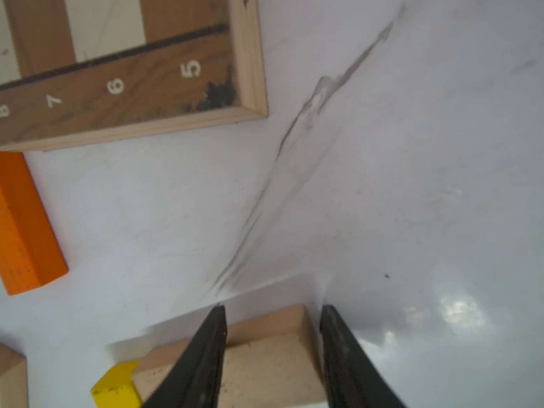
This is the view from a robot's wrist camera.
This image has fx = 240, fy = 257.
Input: How far should you strafe to line up with the beige block at 263,366? [centimetres]
Output: Left: 0.3cm
Input: Where does the yellow block at 117,388 lie vertically with respect to the gripper's line of approach, according to the wrist camera? [centimetres]
Output: Down: 4.1cm
Input: How far does the yellow block at 117,388 sit to either side of the jaws? [centimetres]
Output: Left: 7.3cm
Input: Determine the vertical component, in the gripper camera image, of the beige block at 263,366's offset from the gripper's pointing line. [centimetres]
Output: Down: 0.6cm
